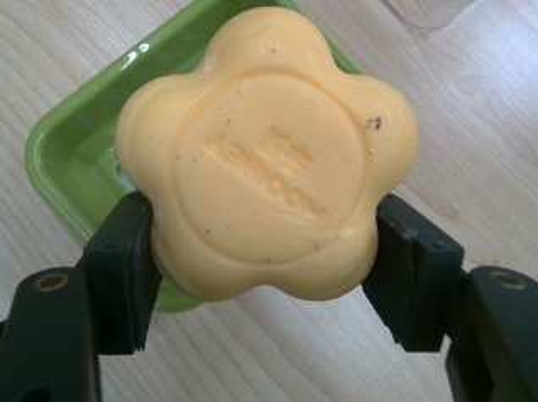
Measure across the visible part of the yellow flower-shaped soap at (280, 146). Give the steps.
Actual span ≈ 5.3 cm
Edge pixels: (171, 281), (340, 73)
Apparent span = √((340 - 171)² + (281 - 73)²) = 268 px
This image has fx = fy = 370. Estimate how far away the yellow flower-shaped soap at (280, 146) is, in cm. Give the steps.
Depth = focal length × actual span / apparent span = 370 × 5.3 / 268 = 7.3 cm
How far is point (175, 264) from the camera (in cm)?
7.4
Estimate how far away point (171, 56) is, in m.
0.152
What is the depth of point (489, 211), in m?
0.187
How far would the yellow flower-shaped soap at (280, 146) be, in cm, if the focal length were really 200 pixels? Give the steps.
Depth = focal length × actual span / apparent span = 200 × 5.3 / 268 = 4.0 cm
